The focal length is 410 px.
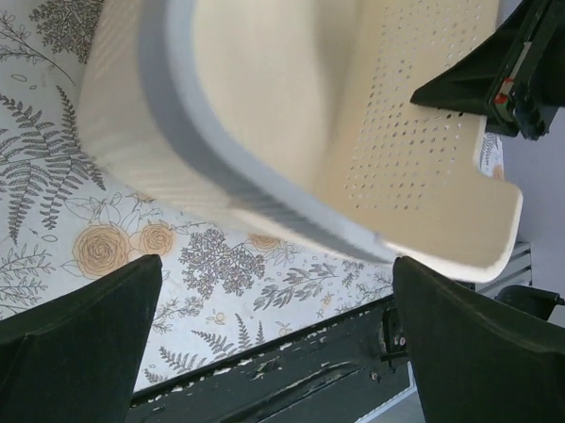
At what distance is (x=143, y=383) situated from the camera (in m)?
0.317

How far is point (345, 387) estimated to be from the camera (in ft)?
1.454

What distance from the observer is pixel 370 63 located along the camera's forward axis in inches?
16.79

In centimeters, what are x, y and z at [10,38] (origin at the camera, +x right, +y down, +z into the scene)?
(-17.9, -11.5, 26.6)

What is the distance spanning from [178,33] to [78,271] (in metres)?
0.228

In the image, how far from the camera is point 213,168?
138 millimetres

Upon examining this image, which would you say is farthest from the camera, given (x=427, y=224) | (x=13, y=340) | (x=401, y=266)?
(x=427, y=224)

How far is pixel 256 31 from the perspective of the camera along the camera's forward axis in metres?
0.371

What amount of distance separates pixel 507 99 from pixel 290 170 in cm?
19.5

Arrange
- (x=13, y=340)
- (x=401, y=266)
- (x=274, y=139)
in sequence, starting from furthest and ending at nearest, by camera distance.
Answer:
1. (x=274, y=139)
2. (x=401, y=266)
3. (x=13, y=340)

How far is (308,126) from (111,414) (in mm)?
343

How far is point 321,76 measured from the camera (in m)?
0.421

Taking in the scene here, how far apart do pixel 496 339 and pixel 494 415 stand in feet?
0.051

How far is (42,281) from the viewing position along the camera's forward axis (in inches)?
10.89

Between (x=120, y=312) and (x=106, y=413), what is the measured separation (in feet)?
0.084

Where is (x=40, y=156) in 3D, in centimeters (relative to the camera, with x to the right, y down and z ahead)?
(-16.6, -3.7, 27.6)

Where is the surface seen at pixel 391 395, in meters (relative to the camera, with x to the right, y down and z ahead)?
(0.134, 0.225, 0.491)

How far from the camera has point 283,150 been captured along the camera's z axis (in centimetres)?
39.3

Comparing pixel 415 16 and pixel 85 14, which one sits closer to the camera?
pixel 85 14

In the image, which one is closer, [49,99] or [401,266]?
[401,266]

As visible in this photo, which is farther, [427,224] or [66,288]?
[427,224]

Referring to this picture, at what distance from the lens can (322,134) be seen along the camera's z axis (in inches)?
16.66

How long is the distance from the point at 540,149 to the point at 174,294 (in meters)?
0.672
